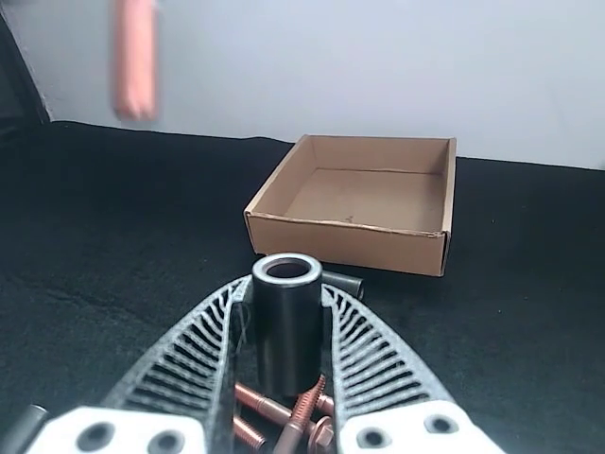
Relative to the camera, is the spot at pixel 278,73 nearer than the dark cylindrical sleeve at 285,326?
No

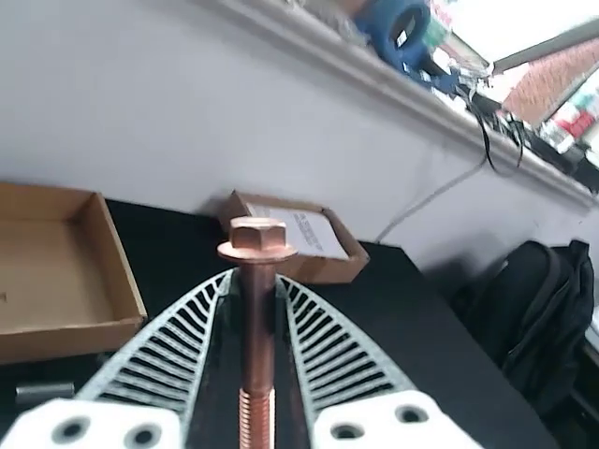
Relative to the camera, is the spot at pixel 547,104 nearer than the spot at pixel 346,167?
No

